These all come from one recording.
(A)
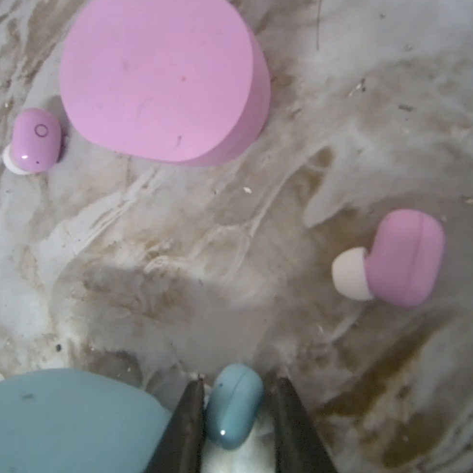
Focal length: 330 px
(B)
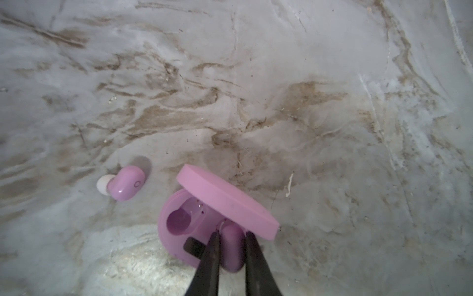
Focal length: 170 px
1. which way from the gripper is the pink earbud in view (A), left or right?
Right.
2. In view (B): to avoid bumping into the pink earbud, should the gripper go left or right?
Right.
